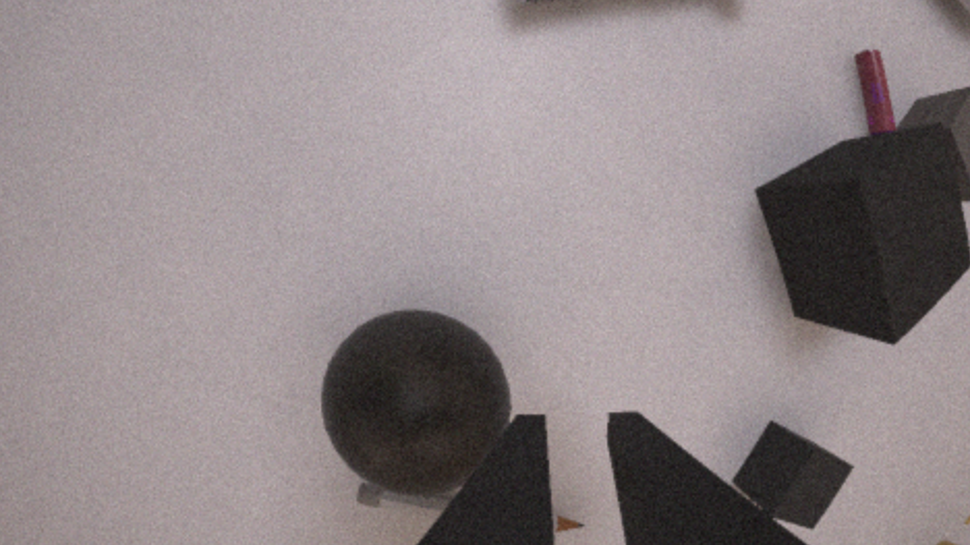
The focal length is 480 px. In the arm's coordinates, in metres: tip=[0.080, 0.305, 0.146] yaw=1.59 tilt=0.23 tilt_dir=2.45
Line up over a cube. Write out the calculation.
Cube: at (790, 477)
Going straight down, the gripper lands at: (529, 344)
Offset right in the picture ≈ 0.101 m
Offset up in the picture ≈ -0.060 m
Picture right, in the arm's axes = (cos(yaw), sin(yaw)) = (cos(1.59), sin(1.59)) = (-0.019, 1.000)
Picture up, in the arm's axes = (-sin(yaw), cos(yaw)) = (-1.000, -0.019)
Move = offset right · picture right + offset up · picture up = 0.101 · (-0.019, 1.000) + (-0.060) · (-1.000, -0.019) = (0.058, 0.102) m
Target = tip + move = (0.080, 0.305) + (0.058, 0.102) = (0.138, 0.407) m
Distance to move = √(0.058² + 0.102²) = 0.117 m
Already lined up (within 0.02 m)? 0.117 ≥ 0.02, so no
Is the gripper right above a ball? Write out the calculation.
Ball: at (415, 403)
Going straight down, the gripper lands at: (529, 344)
Offset right in the picture ≈ -0.035 m
Offset up in the picture ≈ 0.001 m
Picture right, in the arm's axes = (cos(yaw), sin(yaw)) = (cos(1.59), sin(1.59)) = (-0.019, 1.000)
Picture up, in the arm's axes = (-sin(yaw), cos(yaw)) = (-1.000, -0.019)
Move = offset right · picture right + offset up · picture up = -0.035 · (-0.019, 1.000) + 0.001 · (-1.000, -0.019) = (0.000, -0.035) m
Target = tip + move = (0.080, 0.305) + (0.000, -0.035) = (0.080, 0.270) m
Distance to move = √(0.000² + (-0.035)²) = 0.035 m
Lined up (within 0.02 m)? 0.035 ≥ 0.02, so no
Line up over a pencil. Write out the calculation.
Pencil: at (428, 506)
Going straight down, the gripper lands at: (529, 344)
Offset right in the picture ≈ -0.039 m
Offset up in the picture ≈ -0.062 m
Picture right, in the arm's axes = (cos(yaw), sin(yaw)) = (cos(1.59), sin(1.59)) = (-0.019, 1.000)
Picture up, in the arm's axes = (-sin(yaw), cos(yaw)) = (-1.000, -0.019)
Move = offset right · picture right + offset up · picture up = -0.039 · (-0.019, 1.000) + (-0.062) · (-1.000, -0.019) = (0.063, -0.038) m
Target = tip + move = (0.080, 0.305) + (0.063, -0.038) = (0.143, 0.267) m
Distance to move = √(0.063² + (-0.038)²) = 0.074 m
Already lined up (within 0.02 m)? 0.074 ≥ 0.02, so no
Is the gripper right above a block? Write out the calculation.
Block: at (869, 231)
Going straight down, the gripper lands at: (529, 344)
Offset right in the picture ≈ 0.100 m
Offset up in the picture ≈ 0.040 m
Picture right, in the arm's axes = (cos(yaw), sin(yaw)) = (cos(1.59), sin(1.59)) = (-0.019, 1.000)
Picture up, in the arm's axes = (-sin(yaw), cos(yaw)) = (-1.000, -0.019)
Move = offset right · picture right + offset up · picture up = 0.100 · (-0.019, 1.000) + 0.040 · (-1.000, -0.019) = (-0.042, 0.099) m
Target = tip + move = (0.080, 0.305) + (-0.042, 0.099) = (0.038, 0.404) m
Distance to move = √((-0.042)² + 0.099²) = 0.108 m
Lined up (within 0.02 m)? 0.108 ≥ 0.02, so no
